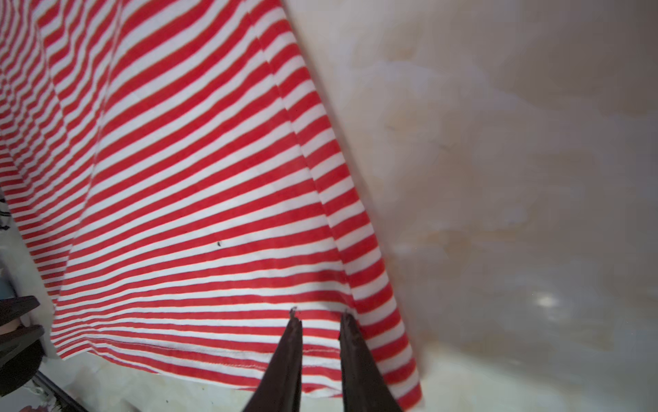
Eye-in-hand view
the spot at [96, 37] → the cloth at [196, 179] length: 0.095 m
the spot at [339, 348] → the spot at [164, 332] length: 0.141 m
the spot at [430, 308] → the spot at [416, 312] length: 0.006 m
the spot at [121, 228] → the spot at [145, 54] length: 0.108 m
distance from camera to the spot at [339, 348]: 0.102 m
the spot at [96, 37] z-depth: 0.125 m
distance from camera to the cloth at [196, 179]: 0.116 m
